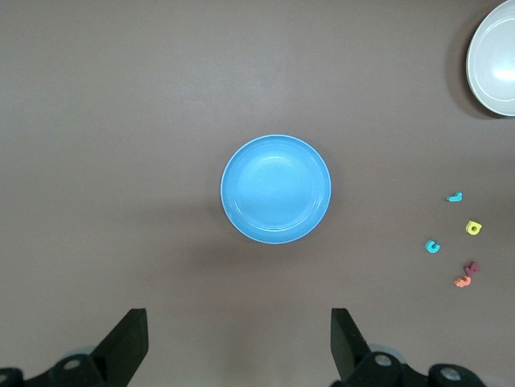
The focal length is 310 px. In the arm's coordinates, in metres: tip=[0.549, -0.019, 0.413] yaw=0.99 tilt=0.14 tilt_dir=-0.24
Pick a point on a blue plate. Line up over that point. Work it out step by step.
Blue plate: at (276, 179)
Where the gripper would land: (243, 182)
Gap right in the picture ≈ 0.060 m
Gap up in the picture ≈ 0.003 m
Picture right, in the arm's axes = (cos(yaw), sin(yaw)) = (cos(0.99), sin(0.99)) = (0.549, 0.836)
Picture up, in the arm's axes = (-sin(yaw), cos(yaw)) = (-0.836, 0.549)
Move = gap right × picture right + gap up × picture up = 0.060 × (0.549, 0.836) + 0.003 × (-0.836, 0.549) = (0.030, 0.052) m
Target = tip + move = (0.549, -0.019) + (0.030, 0.052) = (0.579, 0.033) m
Length of the move = √(0.030² + 0.052²) = 0.060 m
Lined up before the move (within 0.02 m)? 0.060 ≥ 0.02, so no
